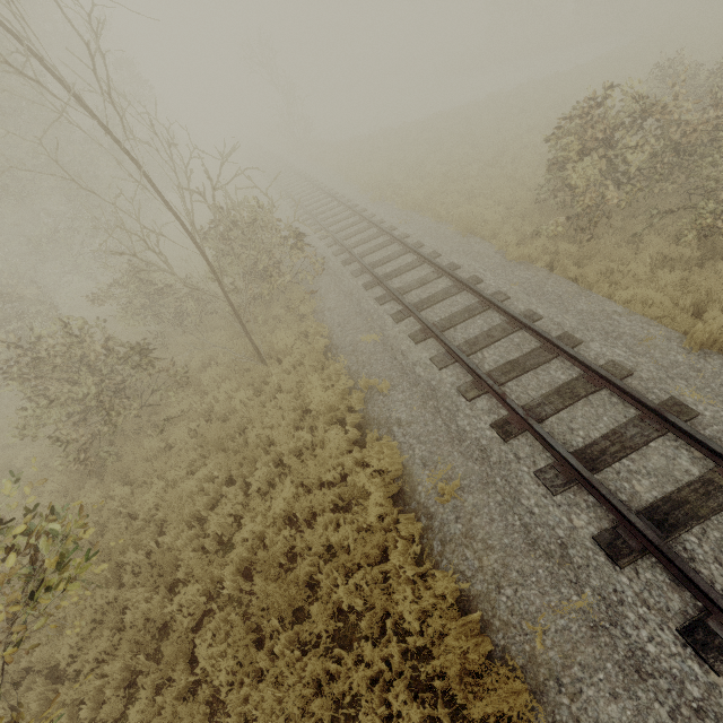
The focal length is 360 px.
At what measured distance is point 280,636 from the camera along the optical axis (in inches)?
195

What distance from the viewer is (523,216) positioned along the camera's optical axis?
12.0 metres

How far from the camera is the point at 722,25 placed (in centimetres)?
2153

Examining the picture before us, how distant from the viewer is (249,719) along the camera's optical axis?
15.3 ft

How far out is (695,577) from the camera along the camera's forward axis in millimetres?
3812

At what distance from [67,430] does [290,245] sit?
7261 mm

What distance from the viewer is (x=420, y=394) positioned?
286 inches

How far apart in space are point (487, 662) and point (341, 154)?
2942 centimetres

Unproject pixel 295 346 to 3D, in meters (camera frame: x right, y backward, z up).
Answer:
(-1.81, -9.91, 0.42)

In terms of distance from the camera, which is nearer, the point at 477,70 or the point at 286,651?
the point at 286,651

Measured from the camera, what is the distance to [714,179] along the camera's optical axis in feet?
25.7

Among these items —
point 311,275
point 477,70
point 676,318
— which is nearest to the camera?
point 676,318

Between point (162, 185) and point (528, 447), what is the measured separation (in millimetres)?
27005

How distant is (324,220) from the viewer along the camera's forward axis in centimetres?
1606

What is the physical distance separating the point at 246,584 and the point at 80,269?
16.5 m

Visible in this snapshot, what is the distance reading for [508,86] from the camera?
29.4m

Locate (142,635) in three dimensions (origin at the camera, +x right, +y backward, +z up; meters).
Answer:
(-3.31, -5.48, -4.15)

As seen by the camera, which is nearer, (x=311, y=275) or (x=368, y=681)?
(x=368, y=681)

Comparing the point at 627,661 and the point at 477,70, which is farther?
the point at 477,70

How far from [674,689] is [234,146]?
1047 cm

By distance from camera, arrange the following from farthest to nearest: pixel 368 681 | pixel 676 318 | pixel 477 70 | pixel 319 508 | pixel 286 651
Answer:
pixel 477 70 > pixel 676 318 > pixel 319 508 > pixel 286 651 > pixel 368 681
